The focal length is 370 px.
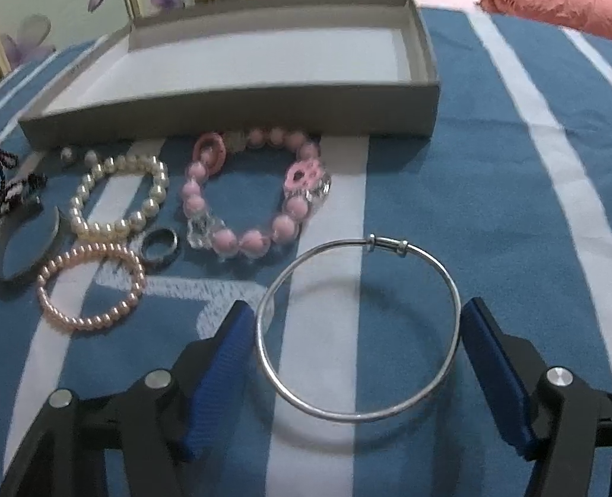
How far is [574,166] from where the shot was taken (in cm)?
16.5

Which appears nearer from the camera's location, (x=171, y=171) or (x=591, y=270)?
(x=591, y=270)

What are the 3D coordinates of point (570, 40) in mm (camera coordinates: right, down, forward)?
(293, -233, 280)

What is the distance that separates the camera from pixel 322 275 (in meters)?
0.147

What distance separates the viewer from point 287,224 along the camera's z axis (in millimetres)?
154

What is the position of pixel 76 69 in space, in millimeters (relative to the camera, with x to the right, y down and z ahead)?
(-235, -165, 275)

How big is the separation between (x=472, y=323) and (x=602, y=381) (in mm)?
67

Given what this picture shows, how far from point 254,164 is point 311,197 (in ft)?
0.143

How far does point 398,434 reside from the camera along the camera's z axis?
10.7cm

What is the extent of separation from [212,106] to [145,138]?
62 mm

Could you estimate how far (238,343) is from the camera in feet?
0.357

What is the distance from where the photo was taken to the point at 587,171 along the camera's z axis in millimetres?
161

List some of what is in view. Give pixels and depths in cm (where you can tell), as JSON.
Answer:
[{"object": "white pearl bracelet", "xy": [120, 200]}, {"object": "tray", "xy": [230, 111], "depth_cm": 19.2}, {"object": "dark bangle", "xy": [25, 253]}, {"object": "small pink pearl bracelet", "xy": [90, 289]}, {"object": "thin silver bangle", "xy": [357, 330]}, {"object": "large pink bead bracelet", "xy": [253, 191]}]

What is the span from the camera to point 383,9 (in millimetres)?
292

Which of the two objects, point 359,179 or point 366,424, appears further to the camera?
point 359,179

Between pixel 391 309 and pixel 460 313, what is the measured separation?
0.026 metres

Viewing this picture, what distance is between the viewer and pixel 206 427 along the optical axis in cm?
7.8

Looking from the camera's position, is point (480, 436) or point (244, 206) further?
point (244, 206)
